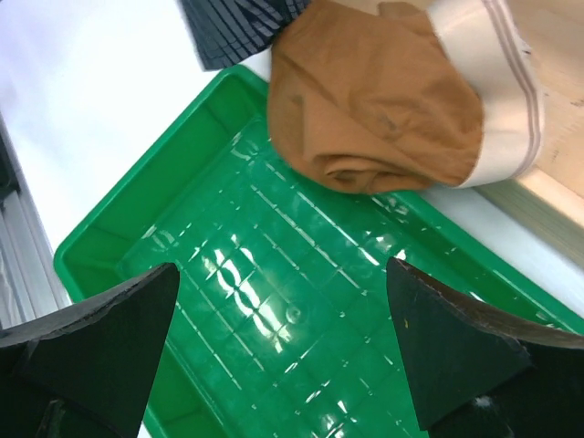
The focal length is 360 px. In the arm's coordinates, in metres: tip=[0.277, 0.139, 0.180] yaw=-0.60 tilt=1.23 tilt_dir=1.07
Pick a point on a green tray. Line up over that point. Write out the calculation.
Green tray: pixel (283, 350)
Where the gripper would land: (342, 308)
Error right in the image ≈ -0.051 m
Error up in the image ≈ -0.031 m
Image right, in the arm's axes = (cos(yaw), sin(yaw)) = (cos(-0.60), sin(-0.60)) = (0.825, -0.565)
Image up, in the arm's axes = (-sin(yaw), cos(yaw)) = (0.565, 0.825)
Move = error right × image right + error up × image up = -0.051 × (0.825, -0.565) + (-0.031) × (0.565, 0.825) = (-0.060, 0.003) m
Target = tip + move = (0.277, 0.139) + (-0.060, 0.003) = (0.217, 0.142) m
Distance to move = √((-0.060)² + 0.003²) = 0.060 m
Lined up already (within 0.02 m)? 0.060 ≥ 0.02, so no
